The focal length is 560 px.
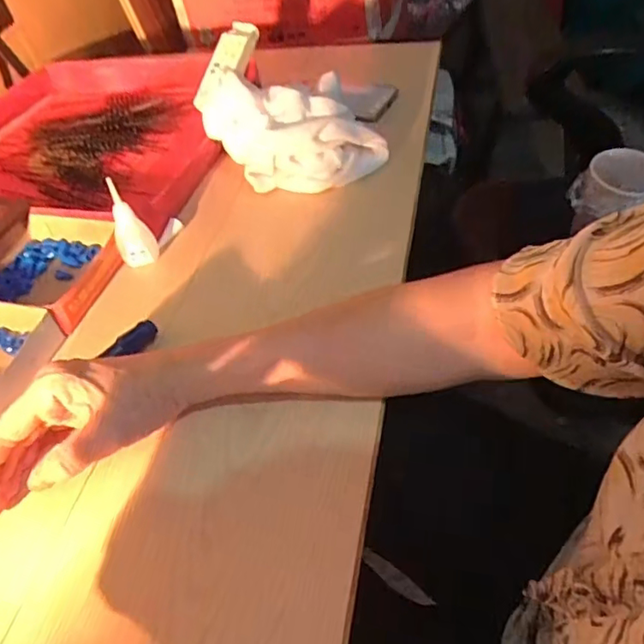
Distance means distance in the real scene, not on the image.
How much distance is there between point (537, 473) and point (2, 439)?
440mm

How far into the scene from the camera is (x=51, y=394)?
0.36 metres

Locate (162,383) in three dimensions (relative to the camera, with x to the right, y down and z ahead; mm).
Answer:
(-110, 42, 387)

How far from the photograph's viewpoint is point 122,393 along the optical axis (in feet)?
1.22

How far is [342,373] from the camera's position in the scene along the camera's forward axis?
401mm

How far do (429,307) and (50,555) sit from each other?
29.6 cm

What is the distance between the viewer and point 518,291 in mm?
361

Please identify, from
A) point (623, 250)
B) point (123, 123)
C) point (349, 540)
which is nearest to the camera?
point (623, 250)

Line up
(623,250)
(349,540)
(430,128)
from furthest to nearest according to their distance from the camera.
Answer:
(430,128) → (349,540) → (623,250)

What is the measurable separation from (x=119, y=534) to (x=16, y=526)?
7.4 cm

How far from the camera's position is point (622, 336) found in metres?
0.32

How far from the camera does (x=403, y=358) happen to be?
0.39 meters

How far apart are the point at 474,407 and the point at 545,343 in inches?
7.85

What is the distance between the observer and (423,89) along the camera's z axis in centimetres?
98.2

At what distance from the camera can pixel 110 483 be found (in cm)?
38.2

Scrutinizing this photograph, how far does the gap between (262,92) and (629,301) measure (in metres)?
0.42

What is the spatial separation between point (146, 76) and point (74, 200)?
25.3 cm

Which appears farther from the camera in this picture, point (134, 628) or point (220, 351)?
point (220, 351)

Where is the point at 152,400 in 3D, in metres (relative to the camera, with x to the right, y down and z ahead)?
(-0.115, 0.053, 0.381)

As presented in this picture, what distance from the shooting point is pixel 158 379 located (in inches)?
15.21

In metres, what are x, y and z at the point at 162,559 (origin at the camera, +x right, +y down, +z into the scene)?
(-0.099, 0.147, 0.348)

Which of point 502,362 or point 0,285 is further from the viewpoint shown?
point 0,285

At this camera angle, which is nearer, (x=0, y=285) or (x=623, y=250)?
(x=623, y=250)
